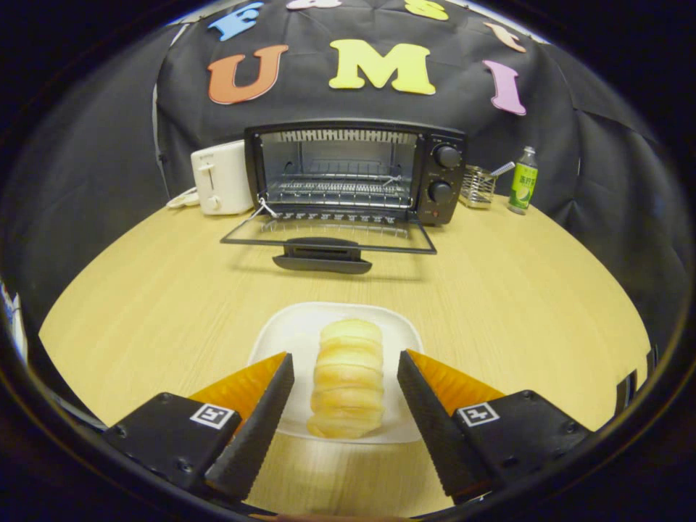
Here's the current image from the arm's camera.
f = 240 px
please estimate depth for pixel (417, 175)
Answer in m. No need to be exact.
0.32 m
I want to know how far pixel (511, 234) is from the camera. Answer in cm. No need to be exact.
40 cm
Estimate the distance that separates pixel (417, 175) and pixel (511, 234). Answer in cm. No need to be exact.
26 cm
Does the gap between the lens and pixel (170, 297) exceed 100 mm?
yes
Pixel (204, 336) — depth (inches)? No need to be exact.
8 in
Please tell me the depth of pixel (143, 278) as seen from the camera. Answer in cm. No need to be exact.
26 cm
